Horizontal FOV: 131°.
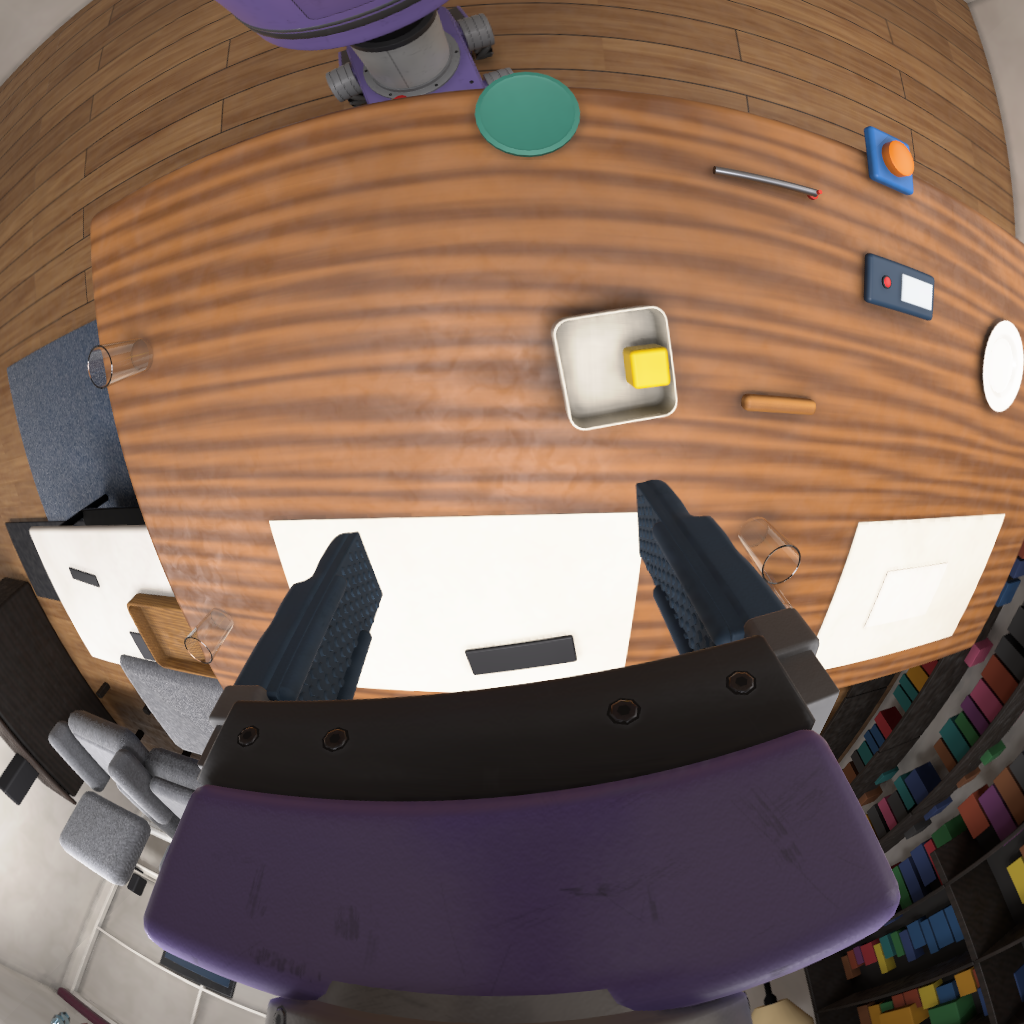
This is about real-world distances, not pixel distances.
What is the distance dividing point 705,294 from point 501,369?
0.27 metres

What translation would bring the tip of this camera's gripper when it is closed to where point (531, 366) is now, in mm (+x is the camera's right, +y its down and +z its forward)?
(27, -186, 368)

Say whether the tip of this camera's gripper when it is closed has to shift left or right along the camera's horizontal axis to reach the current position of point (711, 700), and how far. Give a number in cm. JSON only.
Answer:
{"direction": "right", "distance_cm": 3.2}

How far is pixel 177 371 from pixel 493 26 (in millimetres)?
1291

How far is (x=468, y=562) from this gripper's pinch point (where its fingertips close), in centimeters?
49.6

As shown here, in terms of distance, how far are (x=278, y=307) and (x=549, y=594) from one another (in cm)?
55.8

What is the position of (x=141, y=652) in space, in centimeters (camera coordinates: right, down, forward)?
(-136.0, 51.6, 119.5)

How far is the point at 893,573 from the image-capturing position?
2.116 ft

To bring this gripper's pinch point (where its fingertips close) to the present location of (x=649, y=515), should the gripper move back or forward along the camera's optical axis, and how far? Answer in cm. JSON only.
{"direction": "back", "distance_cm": 2.1}

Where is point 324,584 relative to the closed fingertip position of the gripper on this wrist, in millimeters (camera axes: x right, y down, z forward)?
(-50, 10, -32)

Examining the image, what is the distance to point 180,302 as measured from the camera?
18.50 inches

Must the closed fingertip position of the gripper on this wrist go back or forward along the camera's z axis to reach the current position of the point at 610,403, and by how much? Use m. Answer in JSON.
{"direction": "forward", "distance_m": 0.383}

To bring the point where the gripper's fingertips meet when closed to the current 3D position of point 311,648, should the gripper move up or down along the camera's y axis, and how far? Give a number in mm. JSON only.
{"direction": "down", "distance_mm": 23}

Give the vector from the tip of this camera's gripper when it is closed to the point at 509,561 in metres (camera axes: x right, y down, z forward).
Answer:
(0.000, 0.060, 0.486)

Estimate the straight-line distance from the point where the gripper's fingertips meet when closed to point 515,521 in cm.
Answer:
45.7

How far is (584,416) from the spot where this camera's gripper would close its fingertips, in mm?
421

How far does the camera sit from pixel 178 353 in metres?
0.50

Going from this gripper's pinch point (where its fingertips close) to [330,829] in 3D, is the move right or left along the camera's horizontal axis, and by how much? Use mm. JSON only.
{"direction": "left", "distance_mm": 19}

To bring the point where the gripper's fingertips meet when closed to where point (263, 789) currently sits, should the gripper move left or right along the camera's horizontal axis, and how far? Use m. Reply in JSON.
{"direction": "left", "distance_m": 0.033}

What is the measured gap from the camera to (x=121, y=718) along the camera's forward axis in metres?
2.29
